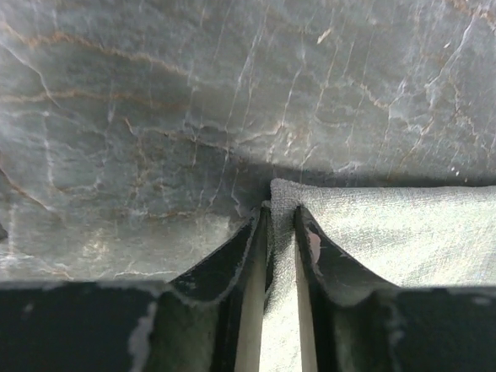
Relative to the TCP, is the cloth @ column 434, row 236 off to the right?
yes

Would the cloth @ column 434, row 236 remain out ahead of the end effector after it moves 2 centimetres forward?
yes

